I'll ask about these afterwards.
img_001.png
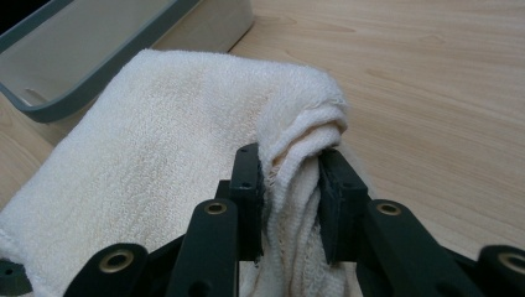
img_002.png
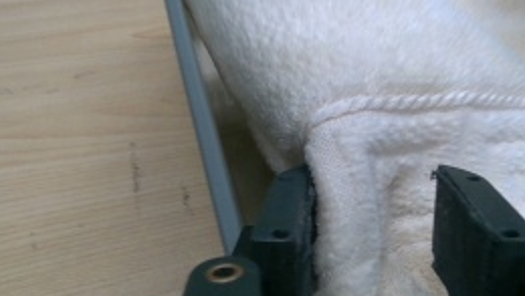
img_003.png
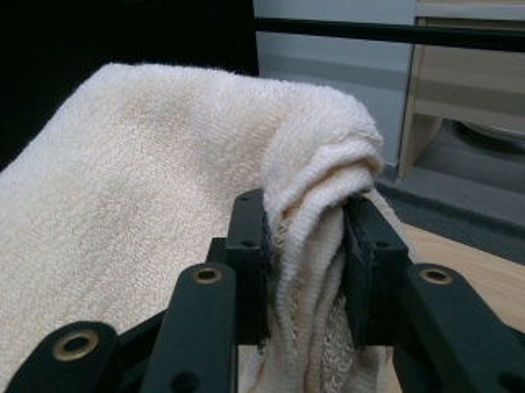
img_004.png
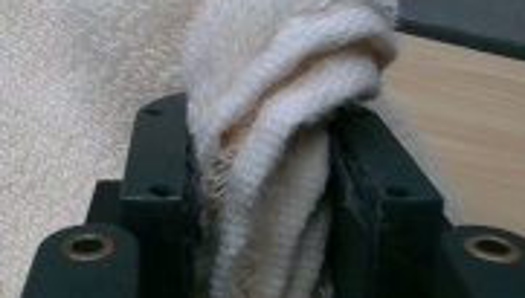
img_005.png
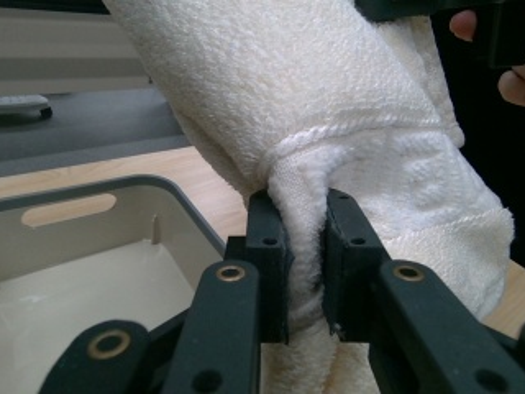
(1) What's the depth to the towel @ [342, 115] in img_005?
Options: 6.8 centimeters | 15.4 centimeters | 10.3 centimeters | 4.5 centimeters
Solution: 10.3 centimeters
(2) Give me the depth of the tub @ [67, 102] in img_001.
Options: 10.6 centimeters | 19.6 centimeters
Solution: 19.6 centimeters
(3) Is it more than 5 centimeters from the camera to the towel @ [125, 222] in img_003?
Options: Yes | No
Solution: Yes
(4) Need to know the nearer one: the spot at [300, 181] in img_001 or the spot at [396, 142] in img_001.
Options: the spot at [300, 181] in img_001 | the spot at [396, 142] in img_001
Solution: the spot at [300, 181] in img_001
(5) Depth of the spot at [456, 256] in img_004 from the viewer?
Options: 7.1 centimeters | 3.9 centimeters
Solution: 7.1 centimeters
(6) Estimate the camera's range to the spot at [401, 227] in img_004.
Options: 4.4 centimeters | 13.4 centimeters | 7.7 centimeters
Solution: 7.7 centimeters
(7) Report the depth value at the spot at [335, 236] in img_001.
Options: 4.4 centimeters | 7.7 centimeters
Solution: 7.7 centimeters
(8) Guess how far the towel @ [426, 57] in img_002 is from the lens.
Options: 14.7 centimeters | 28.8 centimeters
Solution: 14.7 centimeters
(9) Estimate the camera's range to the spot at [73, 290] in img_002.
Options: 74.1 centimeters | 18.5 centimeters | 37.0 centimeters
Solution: 18.5 centimeters
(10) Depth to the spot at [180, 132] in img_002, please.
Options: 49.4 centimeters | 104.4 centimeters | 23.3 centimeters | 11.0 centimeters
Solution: 23.3 centimeters
